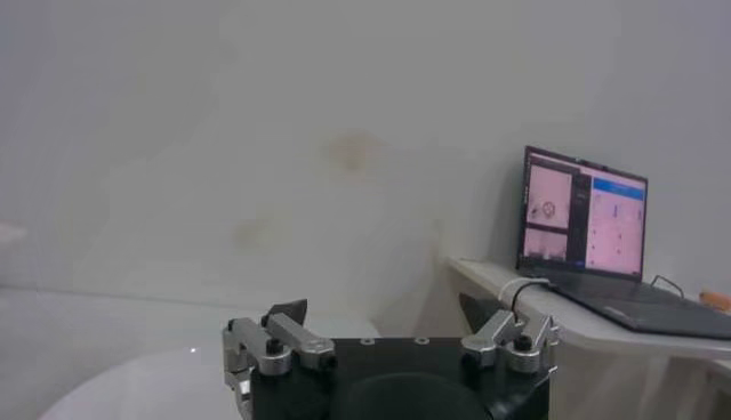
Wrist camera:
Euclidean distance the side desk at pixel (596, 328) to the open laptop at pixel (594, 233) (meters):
0.38
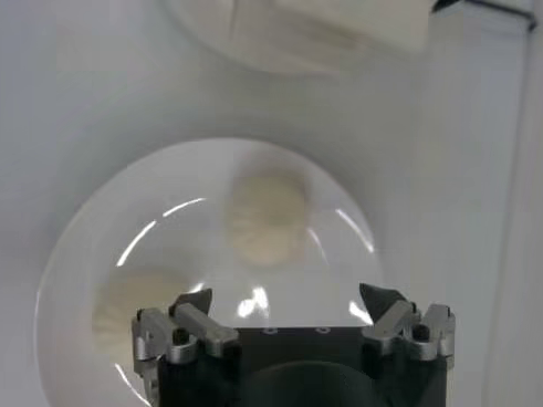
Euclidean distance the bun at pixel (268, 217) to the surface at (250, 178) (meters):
0.04
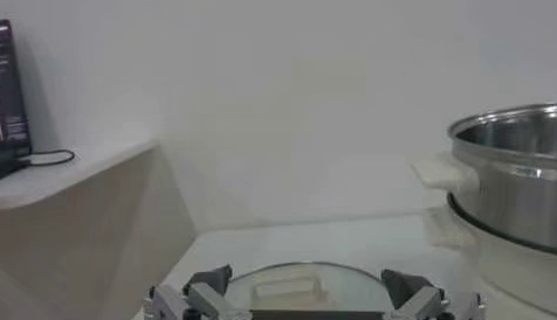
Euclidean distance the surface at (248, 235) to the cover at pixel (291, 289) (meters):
0.31
